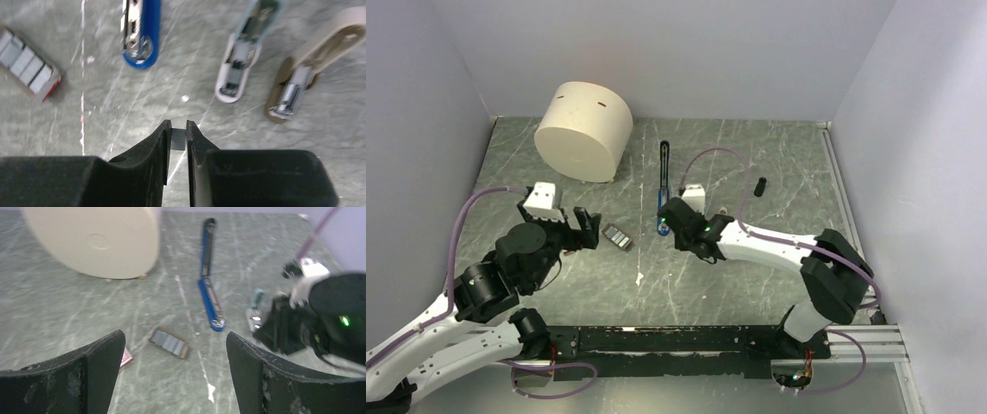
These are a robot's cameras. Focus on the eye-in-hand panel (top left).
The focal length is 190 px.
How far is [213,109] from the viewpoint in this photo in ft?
0.672

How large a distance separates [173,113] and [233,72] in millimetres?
78

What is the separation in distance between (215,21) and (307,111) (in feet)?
0.444

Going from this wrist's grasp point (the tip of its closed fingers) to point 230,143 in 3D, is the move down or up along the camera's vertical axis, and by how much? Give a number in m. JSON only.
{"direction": "down", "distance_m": 0.027}

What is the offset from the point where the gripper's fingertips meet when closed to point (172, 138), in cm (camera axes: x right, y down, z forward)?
(-0.6, 1.1, 0.3)

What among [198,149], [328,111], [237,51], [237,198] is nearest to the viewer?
[237,198]

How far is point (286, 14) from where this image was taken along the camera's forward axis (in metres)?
0.183

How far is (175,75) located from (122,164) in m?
0.145

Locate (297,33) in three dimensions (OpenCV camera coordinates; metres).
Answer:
(0.111, -0.069, 0.185)

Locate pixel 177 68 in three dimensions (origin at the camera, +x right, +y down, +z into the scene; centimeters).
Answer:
(-1.0, -3.6, 20.0)

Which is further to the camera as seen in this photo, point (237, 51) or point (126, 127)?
point (126, 127)

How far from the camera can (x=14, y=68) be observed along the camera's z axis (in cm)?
20.7

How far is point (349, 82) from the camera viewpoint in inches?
7.47

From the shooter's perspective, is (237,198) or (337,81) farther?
(337,81)

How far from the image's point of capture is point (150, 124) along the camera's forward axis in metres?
0.213

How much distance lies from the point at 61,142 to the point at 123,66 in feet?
0.404

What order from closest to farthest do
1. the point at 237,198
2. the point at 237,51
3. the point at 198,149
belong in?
the point at 237,198, the point at 198,149, the point at 237,51

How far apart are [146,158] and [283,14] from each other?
190 mm

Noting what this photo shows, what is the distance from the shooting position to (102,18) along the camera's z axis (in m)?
0.196

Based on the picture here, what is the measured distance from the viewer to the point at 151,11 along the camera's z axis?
184mm

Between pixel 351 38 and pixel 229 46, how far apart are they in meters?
0.089

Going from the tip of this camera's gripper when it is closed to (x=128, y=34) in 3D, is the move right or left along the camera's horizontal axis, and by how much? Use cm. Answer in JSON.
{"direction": "left", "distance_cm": 4.7}

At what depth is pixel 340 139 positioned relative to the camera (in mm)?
201

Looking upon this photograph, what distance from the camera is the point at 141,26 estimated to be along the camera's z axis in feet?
0.570

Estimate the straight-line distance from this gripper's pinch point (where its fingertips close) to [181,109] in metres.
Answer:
0.059

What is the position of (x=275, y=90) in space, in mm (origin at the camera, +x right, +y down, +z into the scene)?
(90, -12, 189)
